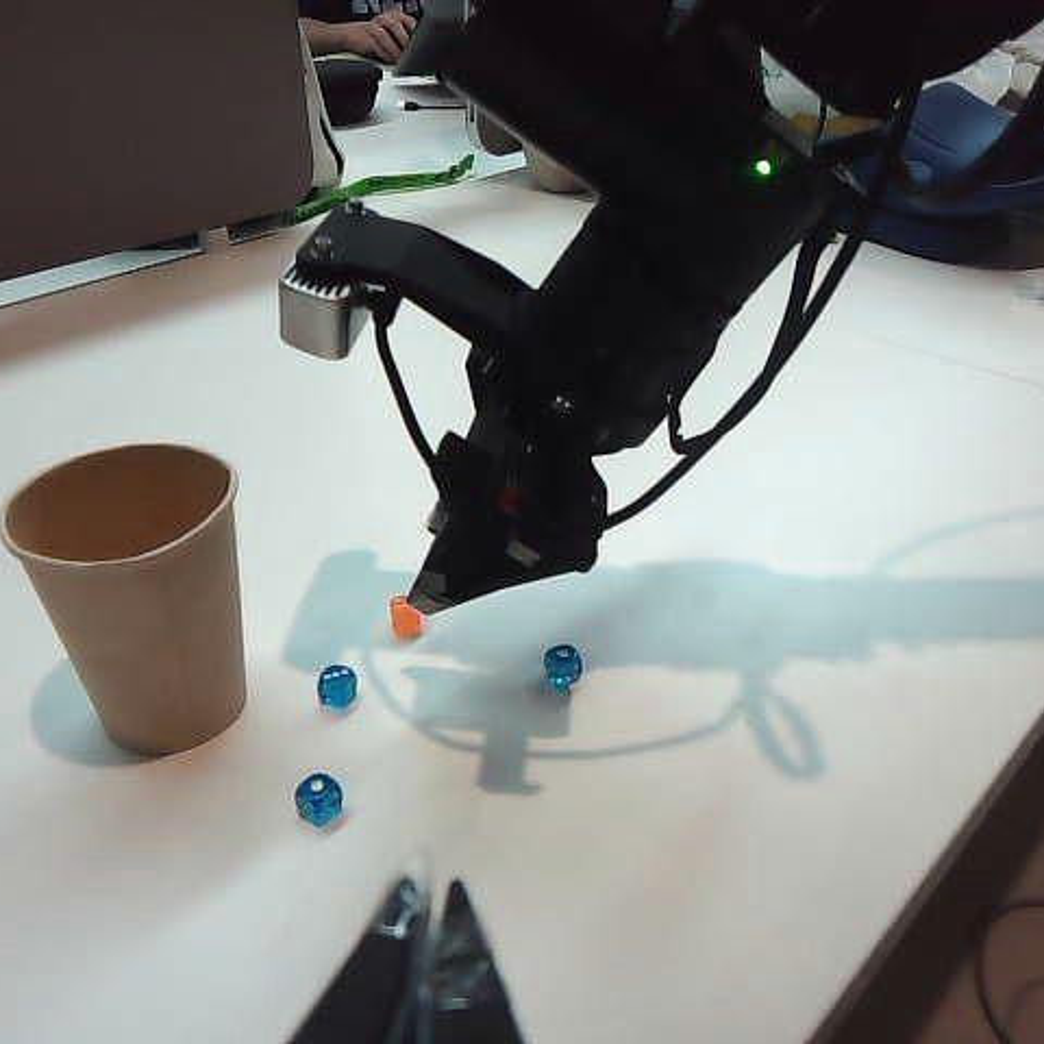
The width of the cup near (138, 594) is 6.4 cm.
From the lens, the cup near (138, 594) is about 30.6 cm away.
